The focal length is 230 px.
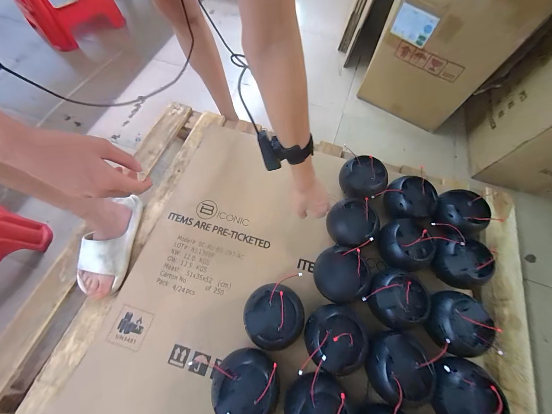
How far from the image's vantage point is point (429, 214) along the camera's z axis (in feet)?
2.029

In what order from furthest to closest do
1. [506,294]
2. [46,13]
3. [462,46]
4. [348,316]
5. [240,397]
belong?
[46,13]
[462,46]
[506,294]
[348,316]
[240,397]

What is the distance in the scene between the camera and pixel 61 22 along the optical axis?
103.0 centimetres

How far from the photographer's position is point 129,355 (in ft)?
1.697

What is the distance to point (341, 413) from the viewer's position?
421 mm

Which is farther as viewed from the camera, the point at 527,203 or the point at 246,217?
the point at 527,203

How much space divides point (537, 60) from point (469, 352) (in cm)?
91.8

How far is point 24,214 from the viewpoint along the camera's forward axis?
754mm

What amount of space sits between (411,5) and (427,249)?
0.771 metres

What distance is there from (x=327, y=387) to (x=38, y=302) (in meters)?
0.691

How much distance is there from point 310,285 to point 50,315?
640mm

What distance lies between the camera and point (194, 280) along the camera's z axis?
0.586 m

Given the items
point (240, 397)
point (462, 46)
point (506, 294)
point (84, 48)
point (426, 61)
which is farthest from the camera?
point (84, 48)

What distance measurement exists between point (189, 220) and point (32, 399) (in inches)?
18.89

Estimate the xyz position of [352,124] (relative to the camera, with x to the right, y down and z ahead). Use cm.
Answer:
(32.4, -35.5, 99.4)

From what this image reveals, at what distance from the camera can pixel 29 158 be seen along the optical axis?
24.8 centimetres

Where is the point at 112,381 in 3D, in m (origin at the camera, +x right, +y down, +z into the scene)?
(-0.354, 0.378, 0.501)

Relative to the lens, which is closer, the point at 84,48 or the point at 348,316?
the point at 348,316

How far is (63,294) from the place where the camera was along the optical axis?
1.881 ft

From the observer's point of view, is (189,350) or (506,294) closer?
(189,350)

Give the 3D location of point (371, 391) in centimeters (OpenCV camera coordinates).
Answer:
(20.0, 38.7, 48.6)

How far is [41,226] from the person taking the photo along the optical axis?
0.761 m

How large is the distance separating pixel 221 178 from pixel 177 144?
12.60 inches
